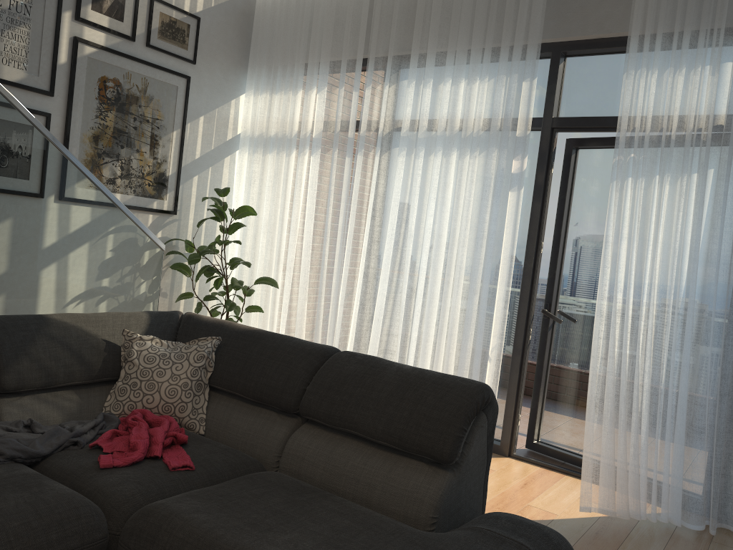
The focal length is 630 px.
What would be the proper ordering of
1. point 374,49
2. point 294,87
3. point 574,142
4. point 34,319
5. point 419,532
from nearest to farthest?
point 419,532 < point 34,319 < point 574,142 < point 374,49 < point 294,87

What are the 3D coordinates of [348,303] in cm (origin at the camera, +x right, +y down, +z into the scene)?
(-12, 19, 431)

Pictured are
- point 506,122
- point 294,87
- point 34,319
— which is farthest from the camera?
point 294,87

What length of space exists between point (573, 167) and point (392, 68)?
1.33m

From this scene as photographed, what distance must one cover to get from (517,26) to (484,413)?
244 centimetres

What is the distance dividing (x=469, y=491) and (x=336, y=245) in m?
2.45

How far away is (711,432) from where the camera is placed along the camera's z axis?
3.11 metres

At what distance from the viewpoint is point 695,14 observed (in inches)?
122

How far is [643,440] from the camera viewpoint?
9.96 feet

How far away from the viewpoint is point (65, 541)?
1632 millimetres

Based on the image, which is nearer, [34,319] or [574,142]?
[34,319]

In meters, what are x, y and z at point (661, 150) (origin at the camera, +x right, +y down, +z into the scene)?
(1.47, -0.62, 3.16)

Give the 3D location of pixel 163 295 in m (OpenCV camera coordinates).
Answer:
(-1.47, 0.15, 4.60)

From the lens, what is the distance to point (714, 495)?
2984 mm

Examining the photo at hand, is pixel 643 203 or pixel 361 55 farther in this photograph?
pixel 361 55

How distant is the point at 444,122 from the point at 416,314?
120cm

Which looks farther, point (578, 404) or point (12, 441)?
point (578, 404)

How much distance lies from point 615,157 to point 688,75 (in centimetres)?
51

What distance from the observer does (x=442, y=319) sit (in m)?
3.85

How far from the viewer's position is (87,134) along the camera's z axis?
3.95 metres

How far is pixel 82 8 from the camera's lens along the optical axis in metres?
3.83

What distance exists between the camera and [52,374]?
2325 millimetres

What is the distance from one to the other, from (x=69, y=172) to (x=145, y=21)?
76.4 inches
